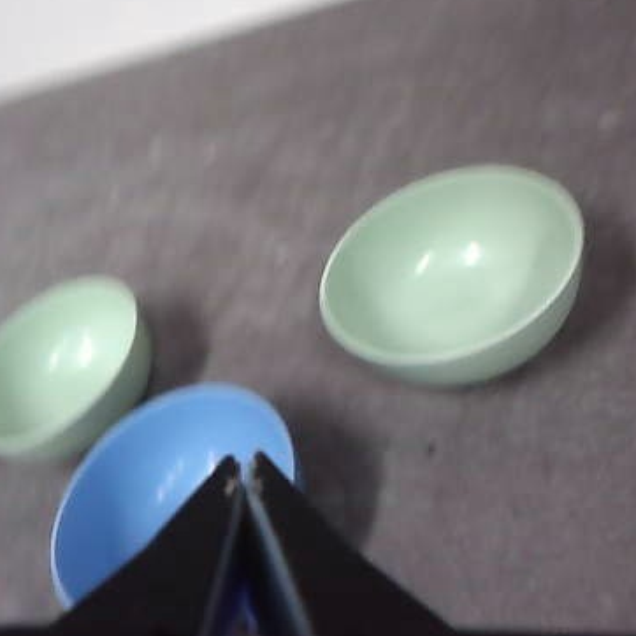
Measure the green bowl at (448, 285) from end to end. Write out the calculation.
Physical span ≈ 13.6 cm
Edges: (322, 275), (578, 275)
Span in pixels = 578 - 322 = 256 px
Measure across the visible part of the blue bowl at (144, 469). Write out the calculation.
Physical span ≈ 13.2 cm
Edges: (52, 535), (277, 412)
Span in pixels = sqrt((277 - 52)^2 + (535 - 412)^2) = 256 px
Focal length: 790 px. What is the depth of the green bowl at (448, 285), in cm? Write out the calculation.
Distance = focal length * physical span / span in pixels = 790 * 13.6 / 256 = 42.0 cm
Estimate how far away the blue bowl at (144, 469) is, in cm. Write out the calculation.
Distance = focal length * physical span / span in pixels = 790 * 13.2 / 256 = 40.7 cm
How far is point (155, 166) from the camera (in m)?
0.725
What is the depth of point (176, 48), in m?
0.881
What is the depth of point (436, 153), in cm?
55.3
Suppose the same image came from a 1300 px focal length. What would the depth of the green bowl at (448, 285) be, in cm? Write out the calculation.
Distance = focal length * physical span / span in pixels = 1300 * 13.6 / 256 = 69.1 cm
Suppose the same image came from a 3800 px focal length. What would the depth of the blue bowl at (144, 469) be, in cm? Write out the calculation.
Distance = focal length * physical span / span in pixels = 3800 * 13.2 / 256 = 195.9 cm
